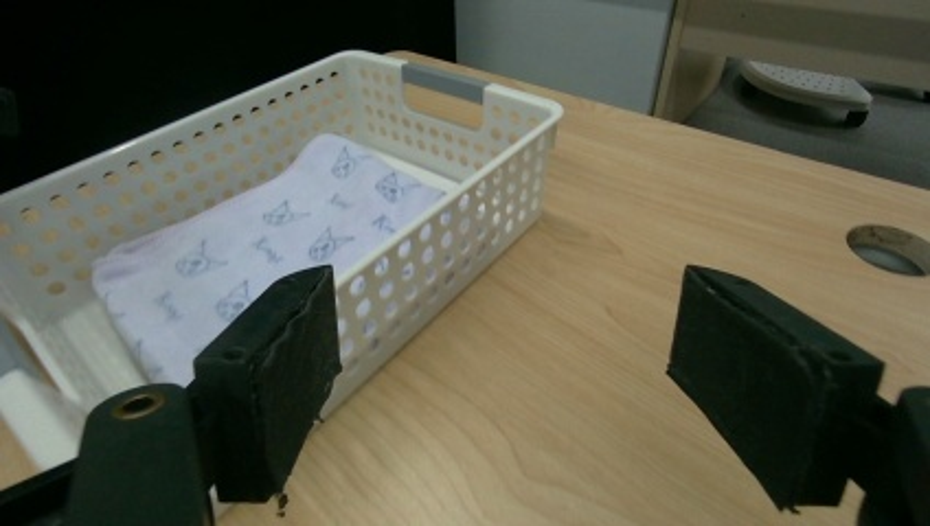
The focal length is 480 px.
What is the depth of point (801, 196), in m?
0.342
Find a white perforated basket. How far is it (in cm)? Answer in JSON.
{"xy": [481, 174], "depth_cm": 24.3}
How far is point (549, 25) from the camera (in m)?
1.367
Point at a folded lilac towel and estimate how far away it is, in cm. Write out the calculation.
Location: (253, 235)
Endpoints: (121, 334), (386, 158)
Apparent span = √((386 - 121)² + (334 - 158)²) = 318 px
Actual span ≈ 19.0 cm
Depth = focal length × actual span / apparent span = 480 × 19.0 / 318 = 28.7 cm
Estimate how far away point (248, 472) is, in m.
0.068
